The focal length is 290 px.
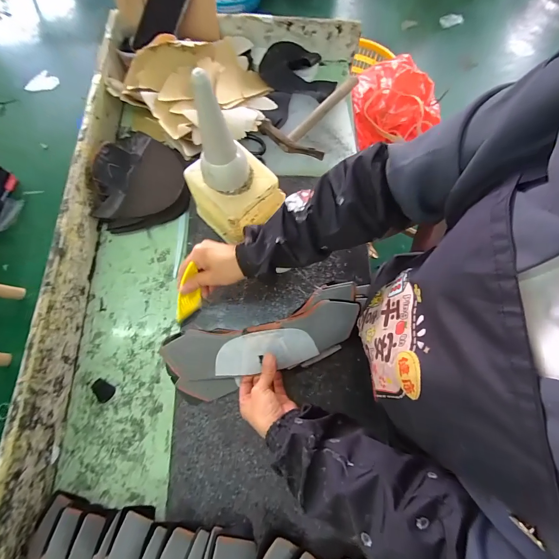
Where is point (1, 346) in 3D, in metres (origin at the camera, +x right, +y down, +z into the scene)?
(-1.212, 0.294, 1.261)

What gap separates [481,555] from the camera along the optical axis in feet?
0.717

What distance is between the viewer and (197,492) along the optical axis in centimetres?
43.2

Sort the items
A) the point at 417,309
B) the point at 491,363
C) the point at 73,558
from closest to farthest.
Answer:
the point at 491,363 → the point at 417,309 → the point at 73,558

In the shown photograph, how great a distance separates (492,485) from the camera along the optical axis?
189 millimetres

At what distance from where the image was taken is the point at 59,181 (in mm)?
1446

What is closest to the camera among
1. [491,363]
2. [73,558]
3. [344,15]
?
[491,363]

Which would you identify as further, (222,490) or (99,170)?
(99,170)

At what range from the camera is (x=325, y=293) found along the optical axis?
46.7cm

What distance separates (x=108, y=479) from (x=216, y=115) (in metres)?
0.556

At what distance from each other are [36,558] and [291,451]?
39.4cm

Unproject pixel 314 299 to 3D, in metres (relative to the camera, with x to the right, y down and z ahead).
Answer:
(0.056, 0.032, 0.460)

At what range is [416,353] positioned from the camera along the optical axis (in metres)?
0.257

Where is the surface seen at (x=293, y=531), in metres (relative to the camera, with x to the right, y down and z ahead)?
(0.020, 0.360, 0.414)

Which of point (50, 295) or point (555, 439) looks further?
point (50, 295)

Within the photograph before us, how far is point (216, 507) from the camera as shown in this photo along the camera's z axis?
424 mm

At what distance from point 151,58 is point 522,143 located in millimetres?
634

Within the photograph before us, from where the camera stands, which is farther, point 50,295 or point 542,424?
point 50,295

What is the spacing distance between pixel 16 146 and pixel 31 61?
0.720 m

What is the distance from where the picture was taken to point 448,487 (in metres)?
0.260

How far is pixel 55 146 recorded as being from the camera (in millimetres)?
1462

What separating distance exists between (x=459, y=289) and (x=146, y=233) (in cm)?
53.3

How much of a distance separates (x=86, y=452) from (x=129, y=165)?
503mm
